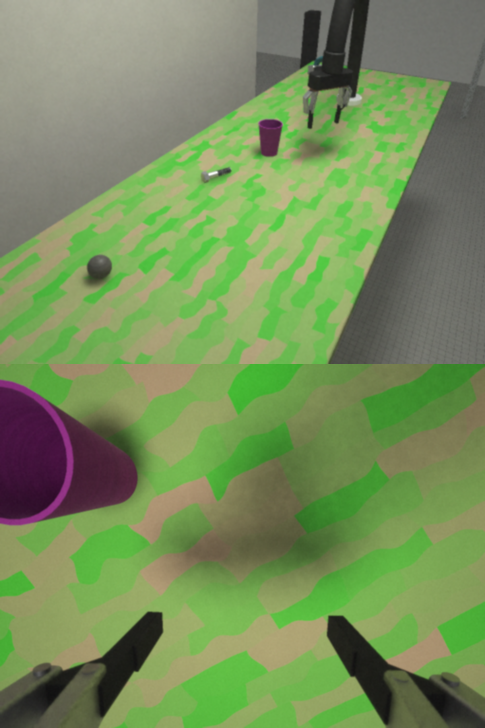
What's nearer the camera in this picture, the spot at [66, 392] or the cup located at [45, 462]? cup located at [45, 462]
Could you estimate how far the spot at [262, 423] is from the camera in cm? 19.9
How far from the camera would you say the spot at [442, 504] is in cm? 20.3
